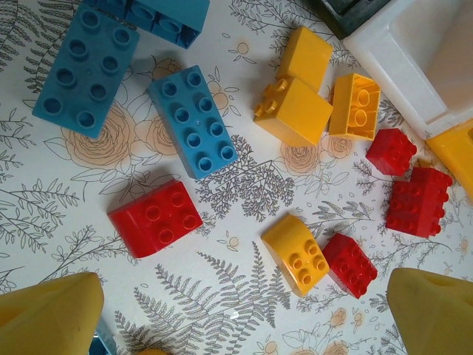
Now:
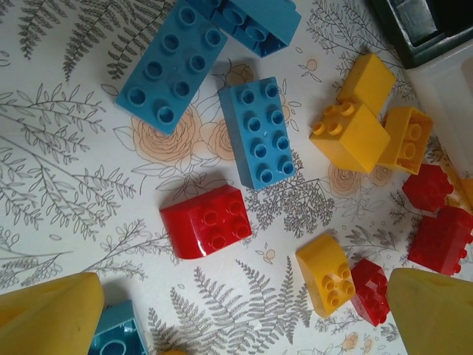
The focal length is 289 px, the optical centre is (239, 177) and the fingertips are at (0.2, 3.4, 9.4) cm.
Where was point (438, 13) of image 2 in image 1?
out of view
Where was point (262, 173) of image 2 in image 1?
[200, 162]
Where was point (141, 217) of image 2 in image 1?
[89, 224]
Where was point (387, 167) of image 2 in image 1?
[345, 138]
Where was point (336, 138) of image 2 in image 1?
[274, 116]
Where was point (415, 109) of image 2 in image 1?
[359, 76]
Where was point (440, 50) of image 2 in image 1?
[366, 16]
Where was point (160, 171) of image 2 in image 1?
[100, 175]
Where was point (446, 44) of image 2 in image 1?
[369, 9]
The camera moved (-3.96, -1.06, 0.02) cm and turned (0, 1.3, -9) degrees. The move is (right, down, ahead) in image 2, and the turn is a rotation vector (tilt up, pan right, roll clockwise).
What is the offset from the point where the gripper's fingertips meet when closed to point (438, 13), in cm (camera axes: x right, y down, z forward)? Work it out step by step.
Same point in image 1: out of view, so can't triangulate
Depth ~ 18.6 cm
Right of the camera ~ 13.0 cm
Down from the camera ~ -10.7 cm
Offset = (right, down, depth) - fingertips = (13.0, -10.7, 18.6) - (0.2, 3.4, 9.4) = (12.8, -14.1, 9.2) cm
Would the fingertips close on that exact spot? no
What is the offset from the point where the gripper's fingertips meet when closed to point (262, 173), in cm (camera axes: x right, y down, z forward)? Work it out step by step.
Same point in image 1: (200, 162)
Lens distortion: small
Corrected for the turn = (200, 162) rotated by (0, -1.3, 9) degrees = (196, 156)
Disparity in x = 196 - 262 = -66 px
Pixels from centre = 196 - 239 = -43 px
Depth = (focal length * move right - pixels from centre * move ahead) / disparity = (289 * (-3.96) - (-43) * 0.02) / (-66) = (-1144.44 - (-0.86)) / (-66) = -1143.58 / (-66) = 17.3 cm
Right of the camera = (x - centre x) * depth / focal length = (262 - 239) * 17.3 / 289 = 1.4 cm
Down from the camera = (y - centre y) * depth / focal length = (173 - 177) * 17.3 / 289 = -0.2 cm
Offset = (right, down, depth) - fingertips = (1.4, -0.2, 17.3) - (0.2, 3.4, 9.4) = (1.2, -3.6, 7.9) cm
Would the fingertips close on that exact spot? no
